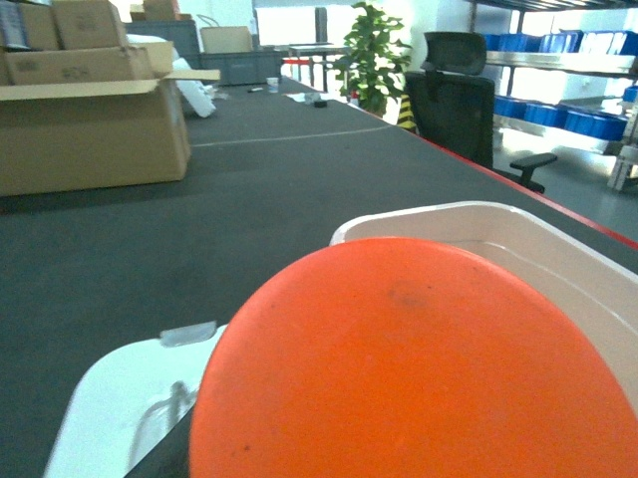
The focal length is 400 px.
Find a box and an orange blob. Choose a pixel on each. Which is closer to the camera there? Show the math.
Box: pixel (90, 24), depth ≈ 92.1 cm
Orange blob: pixel (389, 358), depth ≈ 6.7 cm
Compare the depths: 6.7 < 92.1
Closer: orange blob
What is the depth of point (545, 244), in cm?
41.2
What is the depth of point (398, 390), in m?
0.064
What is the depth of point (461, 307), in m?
0.074
